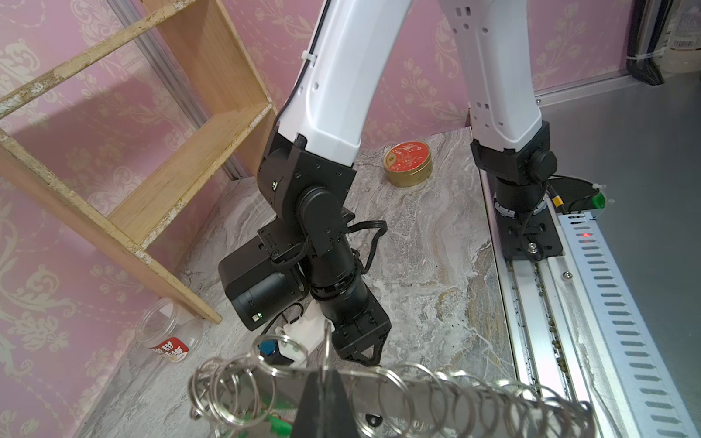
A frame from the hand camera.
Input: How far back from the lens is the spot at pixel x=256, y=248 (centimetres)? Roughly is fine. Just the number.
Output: 27
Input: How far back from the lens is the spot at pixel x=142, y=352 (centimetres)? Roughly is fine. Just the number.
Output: 57
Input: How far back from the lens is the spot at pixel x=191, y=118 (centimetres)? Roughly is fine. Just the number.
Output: 83
